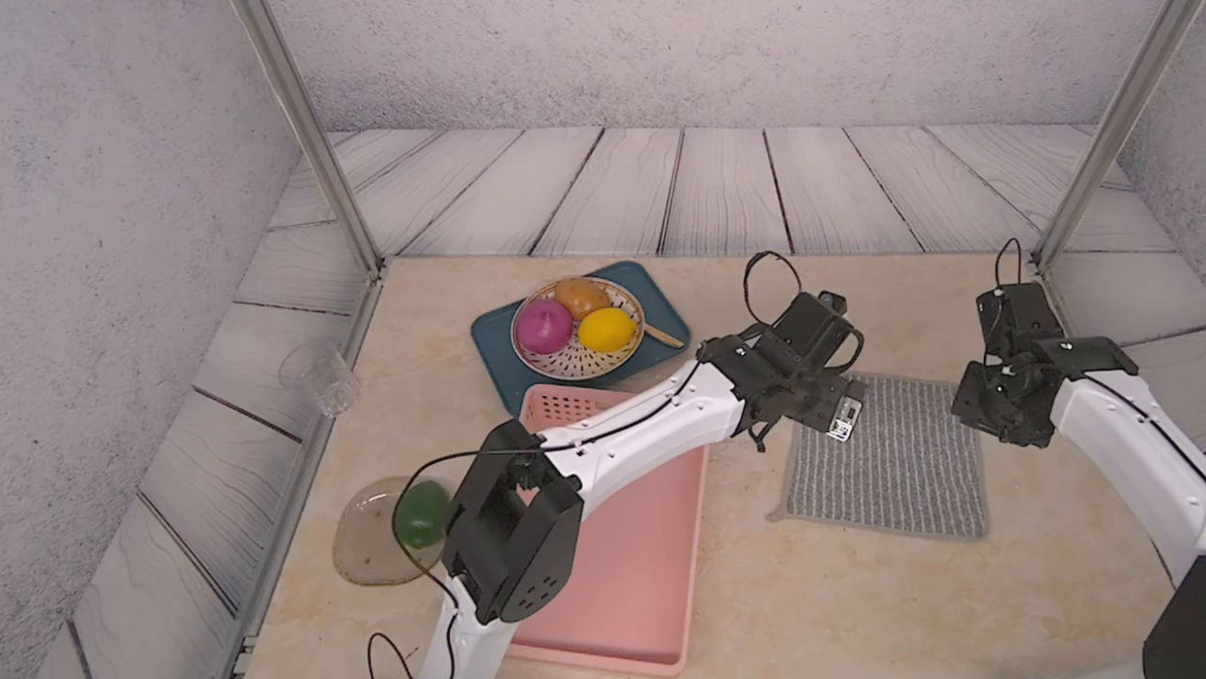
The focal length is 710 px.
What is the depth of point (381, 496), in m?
0.942
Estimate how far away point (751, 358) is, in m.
0.647
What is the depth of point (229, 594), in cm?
88.4
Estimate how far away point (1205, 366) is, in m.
0.914
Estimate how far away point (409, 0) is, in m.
0.934
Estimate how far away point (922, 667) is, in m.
0.815
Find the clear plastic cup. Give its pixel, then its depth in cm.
(319, 370), 104.8 cm
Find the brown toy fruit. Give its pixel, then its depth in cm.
(582, 297), 111.0 cm
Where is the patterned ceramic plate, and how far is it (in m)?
(577, 362), 1.083 m
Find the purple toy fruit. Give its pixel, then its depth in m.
(542, 325), 1.057 m
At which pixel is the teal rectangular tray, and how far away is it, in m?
(656, 310), 1.154 m
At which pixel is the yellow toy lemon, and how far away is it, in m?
(610, 329), 1.080 m
